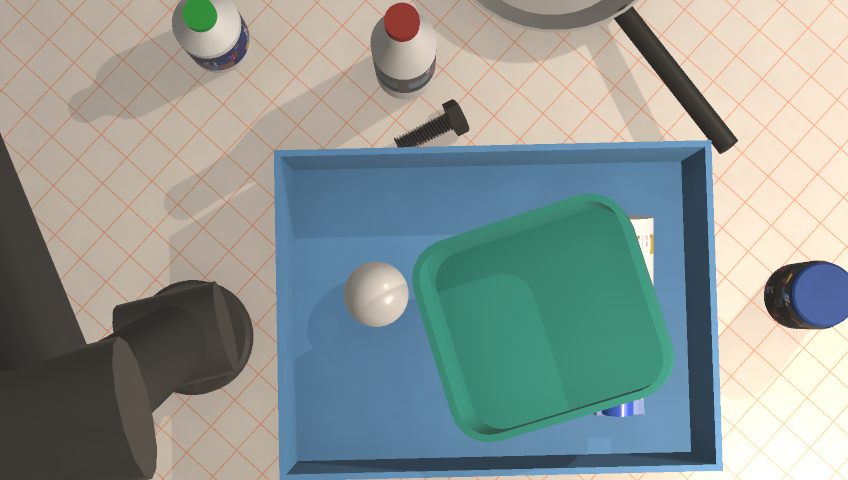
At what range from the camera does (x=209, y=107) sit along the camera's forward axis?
1378 millimetres

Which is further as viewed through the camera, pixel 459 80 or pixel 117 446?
pixel 459 80

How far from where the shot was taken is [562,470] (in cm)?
123.8

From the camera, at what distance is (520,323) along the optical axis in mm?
1262

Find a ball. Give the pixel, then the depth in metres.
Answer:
(376, 294), 1.301 metres

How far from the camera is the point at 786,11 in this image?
1383mm

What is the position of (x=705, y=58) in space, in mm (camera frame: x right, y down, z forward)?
(283, -182, 1381)

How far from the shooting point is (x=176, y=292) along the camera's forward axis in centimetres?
123.8

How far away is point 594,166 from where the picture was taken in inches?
53.99

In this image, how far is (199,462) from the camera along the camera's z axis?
1357 millimetres

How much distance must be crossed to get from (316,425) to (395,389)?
86 millimetres

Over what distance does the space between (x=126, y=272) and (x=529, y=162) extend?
41.5cm

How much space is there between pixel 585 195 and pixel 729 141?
0.197m

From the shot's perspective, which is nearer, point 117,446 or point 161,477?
point 117,446

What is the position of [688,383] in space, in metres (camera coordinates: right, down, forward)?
(0.262, 0.142, 1.359)

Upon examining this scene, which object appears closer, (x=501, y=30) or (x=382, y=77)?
(x=382, y=77)

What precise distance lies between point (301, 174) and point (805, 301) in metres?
0.500

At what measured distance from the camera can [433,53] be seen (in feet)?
4.065
